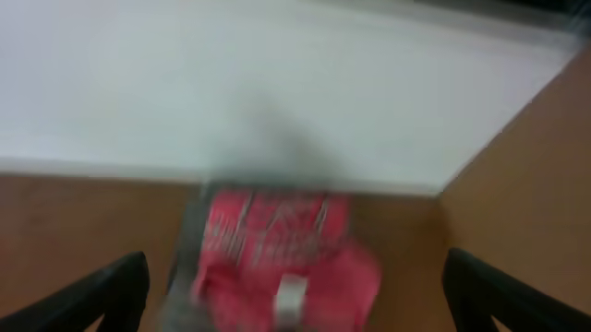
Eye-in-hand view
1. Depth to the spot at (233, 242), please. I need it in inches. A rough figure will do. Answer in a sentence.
From the lens, the spot at (233, 242) is about 16 in away.
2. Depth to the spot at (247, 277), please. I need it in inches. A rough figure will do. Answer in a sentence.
From the lens, the spot at (247, 277) is about 15 in away.
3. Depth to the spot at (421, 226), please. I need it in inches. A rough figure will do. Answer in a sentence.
From the lens, the spot at (421, 226) is about 25 in away.
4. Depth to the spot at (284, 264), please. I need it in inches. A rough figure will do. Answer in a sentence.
From the lens, the spot at (284, 264) is about 16 in away.
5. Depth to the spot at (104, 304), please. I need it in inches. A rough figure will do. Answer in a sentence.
From the lens, the spot at (104, 304) is about 3 in away.
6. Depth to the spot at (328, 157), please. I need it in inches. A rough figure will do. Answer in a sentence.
From the lens, the spot at (328, 157) is about 23 in away.
